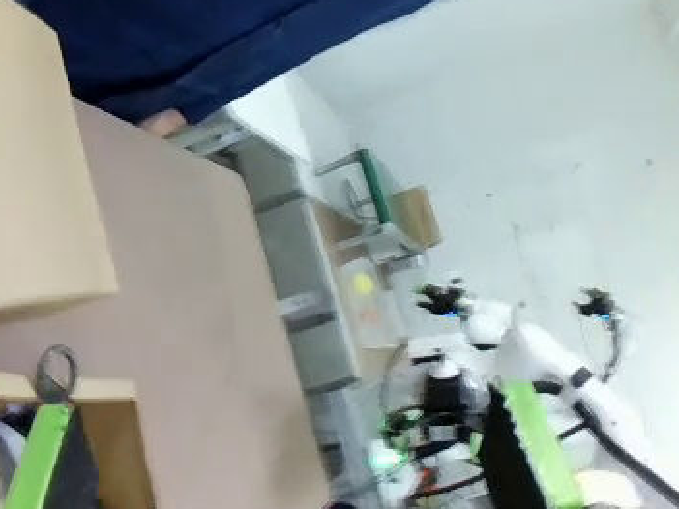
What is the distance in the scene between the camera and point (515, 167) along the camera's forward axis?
12.754ft

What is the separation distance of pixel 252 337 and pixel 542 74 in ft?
11.167

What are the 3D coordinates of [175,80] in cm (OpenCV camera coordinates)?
(-19.3, -20.7, 80.0)

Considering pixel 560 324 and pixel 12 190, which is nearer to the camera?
pixel 12 190

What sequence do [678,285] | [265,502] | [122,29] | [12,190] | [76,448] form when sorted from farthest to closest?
[678,285]
[265,502]
[122,29]
[12,190]
[76,448]

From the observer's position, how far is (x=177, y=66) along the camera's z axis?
2.529 feet

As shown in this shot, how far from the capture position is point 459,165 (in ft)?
13.083

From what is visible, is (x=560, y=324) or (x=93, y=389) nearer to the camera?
(x=93, y=389)

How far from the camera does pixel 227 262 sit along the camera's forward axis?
1043 mm

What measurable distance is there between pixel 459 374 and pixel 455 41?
326.7 cm

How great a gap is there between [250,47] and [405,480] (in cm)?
158.9

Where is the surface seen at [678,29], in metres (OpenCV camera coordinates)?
(2.003, -1.269, 3.629)

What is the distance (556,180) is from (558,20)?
3.081 ft

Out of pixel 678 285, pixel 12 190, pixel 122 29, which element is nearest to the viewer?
pixel 12 190

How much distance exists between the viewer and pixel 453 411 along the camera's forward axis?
947 mm

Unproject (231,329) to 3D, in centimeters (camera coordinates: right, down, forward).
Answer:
(-15.2, 10.7, 98.0)

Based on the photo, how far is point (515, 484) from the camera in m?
0.120

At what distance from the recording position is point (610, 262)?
3.631 meters

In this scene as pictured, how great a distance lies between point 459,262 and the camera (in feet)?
12.749

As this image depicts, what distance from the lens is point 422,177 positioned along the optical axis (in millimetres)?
4049

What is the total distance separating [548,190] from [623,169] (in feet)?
1.489

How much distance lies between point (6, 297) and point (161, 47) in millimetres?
402

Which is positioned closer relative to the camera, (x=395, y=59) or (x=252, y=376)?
(x=252, y=376)
